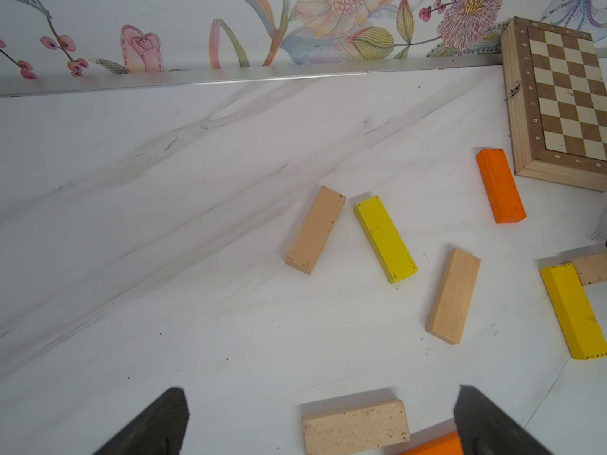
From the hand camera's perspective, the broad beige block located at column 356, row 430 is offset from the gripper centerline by 14.7 cm down.
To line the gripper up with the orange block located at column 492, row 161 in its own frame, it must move 1.8 cm up.
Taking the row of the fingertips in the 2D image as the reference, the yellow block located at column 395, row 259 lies above it.
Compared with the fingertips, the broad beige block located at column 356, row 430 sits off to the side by 2.8 cm to the right.
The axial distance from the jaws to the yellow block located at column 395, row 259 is 18.8 cm.
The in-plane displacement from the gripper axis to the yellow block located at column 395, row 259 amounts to 7.3 cm to the right and 5.4 cm down.
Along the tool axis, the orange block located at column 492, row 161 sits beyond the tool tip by 28.4 cm.
